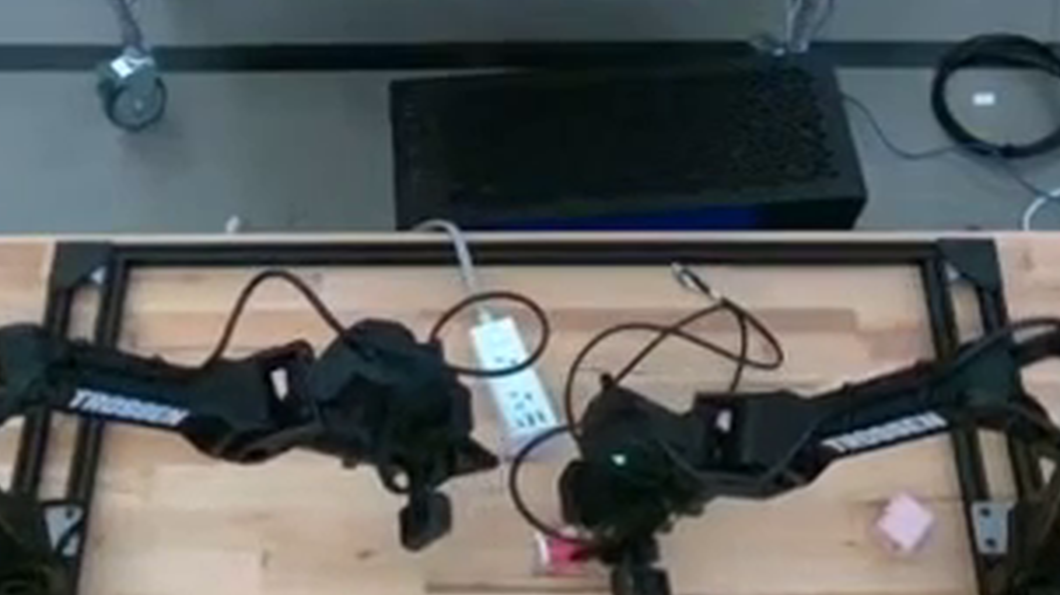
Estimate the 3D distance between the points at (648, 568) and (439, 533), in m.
0.184
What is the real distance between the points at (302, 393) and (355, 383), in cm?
4.4
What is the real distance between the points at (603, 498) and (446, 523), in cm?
13.2
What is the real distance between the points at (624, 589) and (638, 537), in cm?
5.6
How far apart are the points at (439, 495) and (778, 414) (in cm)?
28.2
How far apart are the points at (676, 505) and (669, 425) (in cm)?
9.5
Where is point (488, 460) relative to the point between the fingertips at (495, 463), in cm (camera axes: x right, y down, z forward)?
-0.6, -0.4, -1.5
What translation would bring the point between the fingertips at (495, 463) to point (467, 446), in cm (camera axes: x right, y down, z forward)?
-2.5, -1.7, -2.6
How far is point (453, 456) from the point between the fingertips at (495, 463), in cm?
7.6
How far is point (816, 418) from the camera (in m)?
0.805
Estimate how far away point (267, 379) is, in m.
0.865
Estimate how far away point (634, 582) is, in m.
0.936
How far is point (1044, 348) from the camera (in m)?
0.723
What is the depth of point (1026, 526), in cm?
90.5
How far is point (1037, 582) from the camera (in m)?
0.911
